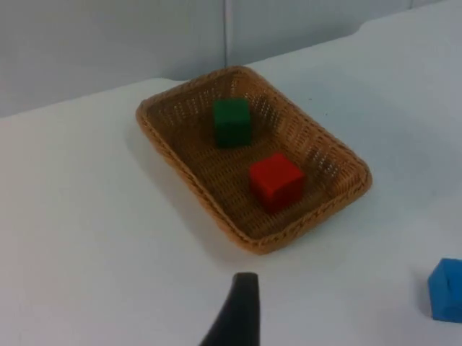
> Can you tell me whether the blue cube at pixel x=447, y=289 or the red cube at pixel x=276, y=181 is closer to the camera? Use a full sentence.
Between the blue cube at pixel x=447, y=289 and the red cube at pixel x=276, y=181, the lens is nearest to the blue cube.
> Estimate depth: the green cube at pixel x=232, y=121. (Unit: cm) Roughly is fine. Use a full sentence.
Along the camera's viewing axis, the green cube at pixel x=232, y=121 is 59 cm out.
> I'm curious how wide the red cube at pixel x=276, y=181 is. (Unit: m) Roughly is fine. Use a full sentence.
The real width of the red cube at pixel x=276, y=181 is roughly 0.06 m.
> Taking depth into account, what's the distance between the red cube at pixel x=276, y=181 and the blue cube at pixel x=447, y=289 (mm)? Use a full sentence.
The red cube at pixel x=276, y=181 and the blue cube at pixel x=447, y=289 sit about 213 mm from each other.
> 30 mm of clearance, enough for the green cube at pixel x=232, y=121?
nope
